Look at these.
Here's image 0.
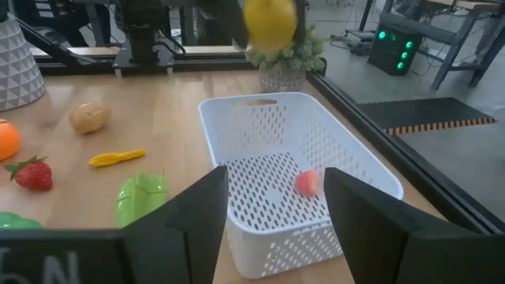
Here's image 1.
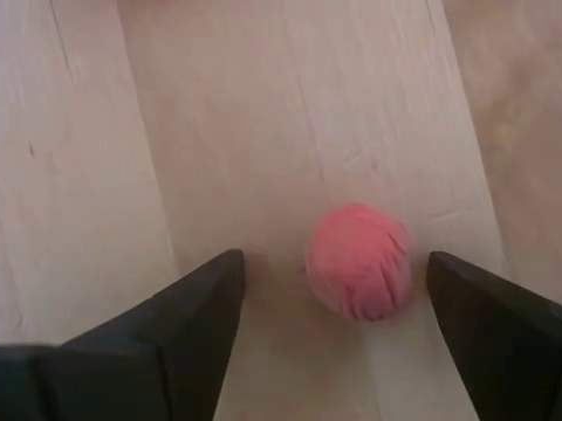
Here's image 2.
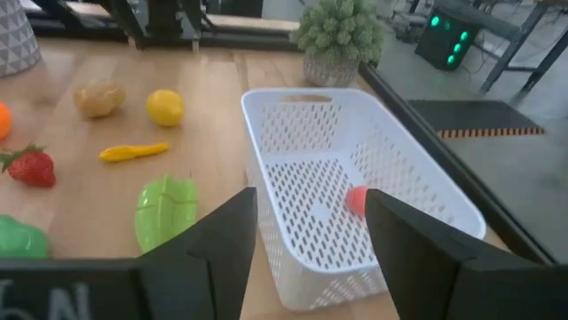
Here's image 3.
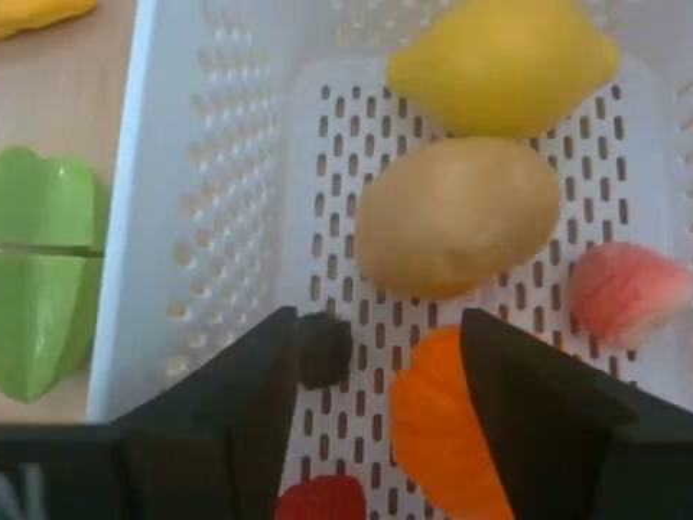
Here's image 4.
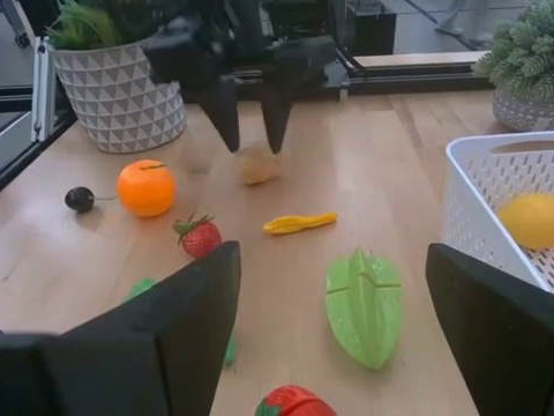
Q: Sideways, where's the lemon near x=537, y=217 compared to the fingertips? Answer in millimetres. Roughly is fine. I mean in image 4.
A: 169 mm right.
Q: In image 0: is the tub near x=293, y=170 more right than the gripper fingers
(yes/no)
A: Yes.
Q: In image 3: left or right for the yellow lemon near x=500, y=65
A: Right.
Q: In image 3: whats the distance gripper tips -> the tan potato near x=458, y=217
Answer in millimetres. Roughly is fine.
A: 40 mm.
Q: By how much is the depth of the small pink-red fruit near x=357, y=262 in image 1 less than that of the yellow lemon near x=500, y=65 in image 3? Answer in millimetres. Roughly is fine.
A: 30 mm.
